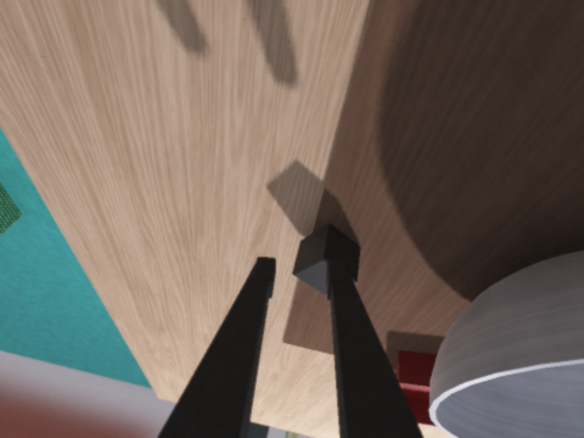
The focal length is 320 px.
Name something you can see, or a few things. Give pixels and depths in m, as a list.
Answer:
- bowl [579,329]: 0.101 m
- cube [320,252]: 0.172 m

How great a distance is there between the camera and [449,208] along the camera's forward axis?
157mm

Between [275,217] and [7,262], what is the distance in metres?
2.53

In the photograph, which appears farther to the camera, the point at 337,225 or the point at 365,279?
the point at 365,279

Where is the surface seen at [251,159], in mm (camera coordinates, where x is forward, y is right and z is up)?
(166, -20, 30)

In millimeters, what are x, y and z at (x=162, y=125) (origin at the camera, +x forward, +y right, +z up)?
(163, -63, 46)

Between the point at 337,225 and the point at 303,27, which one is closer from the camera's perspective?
the point at 303,27

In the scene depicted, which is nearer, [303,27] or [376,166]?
[303,27]

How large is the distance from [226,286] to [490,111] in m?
0.22

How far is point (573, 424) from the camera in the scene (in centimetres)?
20.4

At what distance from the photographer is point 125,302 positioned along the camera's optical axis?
341 mm

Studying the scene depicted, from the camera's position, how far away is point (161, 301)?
0.32 meters

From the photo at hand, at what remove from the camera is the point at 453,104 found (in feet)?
0.39

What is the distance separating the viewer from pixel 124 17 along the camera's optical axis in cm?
12.8

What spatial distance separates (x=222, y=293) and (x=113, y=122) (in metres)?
0.16

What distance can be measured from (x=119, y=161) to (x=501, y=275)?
0.23 metres

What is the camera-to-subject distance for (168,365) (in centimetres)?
49.0

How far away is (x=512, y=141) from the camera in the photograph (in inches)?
4.90
